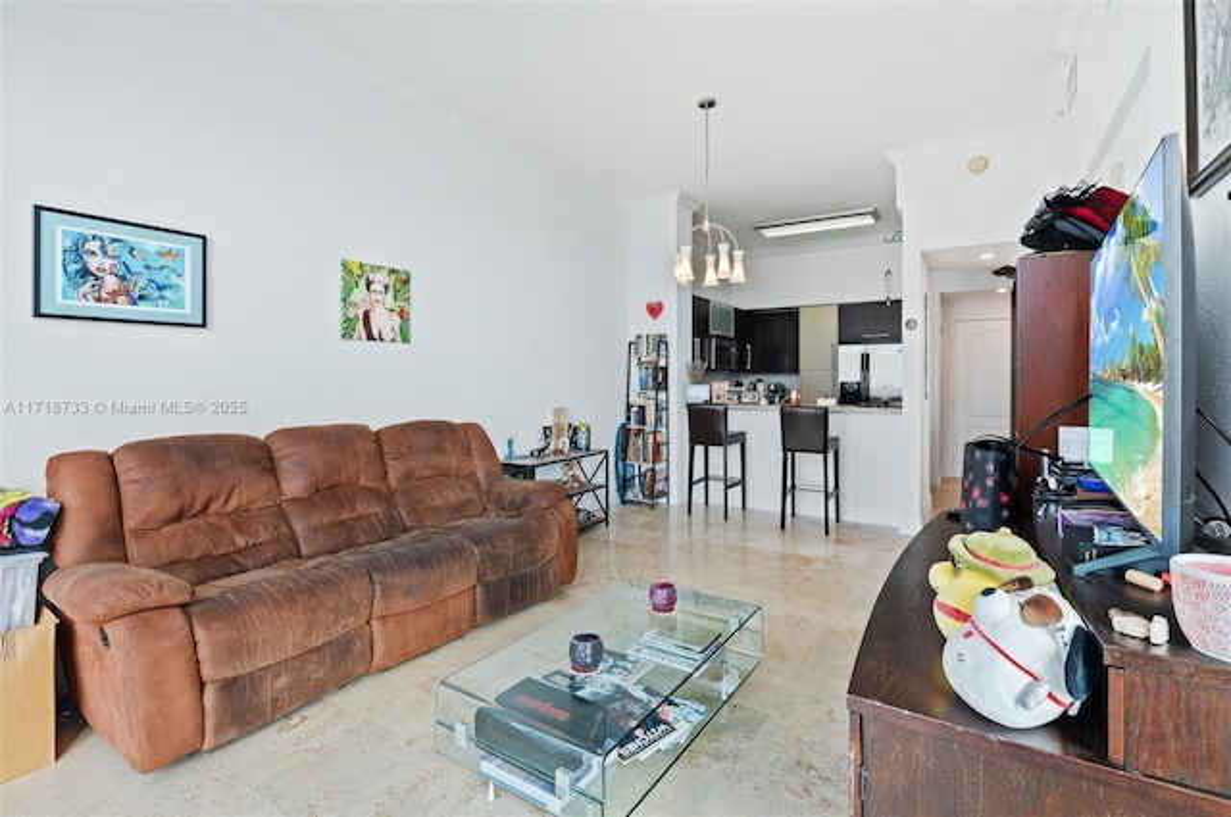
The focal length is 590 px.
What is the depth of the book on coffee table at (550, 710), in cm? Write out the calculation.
Opposite edges: (497, 695), (604, 743)
Physical size ≈ 33.6 cm
Size in the image = √((604 - 497)² + (743 - 695)²) = 117 px
Distance from the camera = focal length · physical size / size in the image = 590 · 33.6 / 117 = 169.4 cm
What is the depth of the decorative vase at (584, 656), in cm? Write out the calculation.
Opposite edges: (586, 632), (586, 674)
Physical size ≈ 13.4 cm
Size in the image = 674 - 632 = 42 px
Distance from the camera = focal length · physical size / size in the image = 590 · 13.4 / 42 = 188.2 cm
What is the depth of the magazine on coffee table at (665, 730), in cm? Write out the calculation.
Opposite edges: (622, 763), (693, 702)
Physical size ≈ 29.5 cm
Size in the image = √((693 - 622)² + (763 - 702)²) = 94 px
Distance from the camera = focal length · physical size / size in the image = 590 · 29.5 / 94 = 185.2 cm
